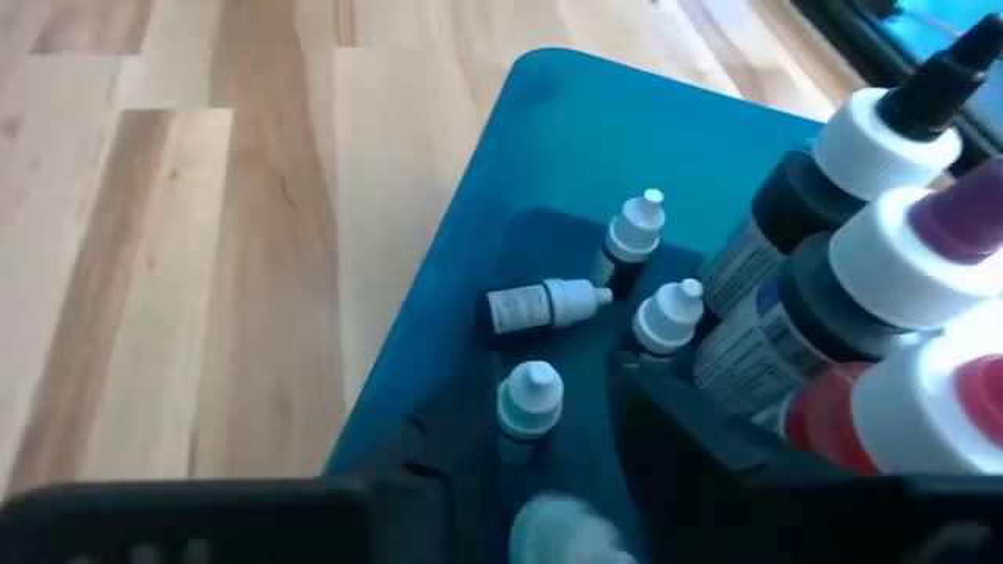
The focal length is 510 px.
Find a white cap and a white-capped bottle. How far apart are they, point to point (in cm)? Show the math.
White cap: at (872, 162), depth: about 11.8 cm
White-capped bottle: at (632, 240), depth: about 17.0 cm
Difference in the image plane: about 4.6 cm
Depth difference = 17.0 - 11.8 = 5.2 cm
Total distance = sqrt(difference in the image plane^2 + depth difference^2) = sqrt(4.6^2 + 5.2^2) = 6.9 cm
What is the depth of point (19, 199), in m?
0.18
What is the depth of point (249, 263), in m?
0.18
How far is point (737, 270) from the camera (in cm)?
15.6
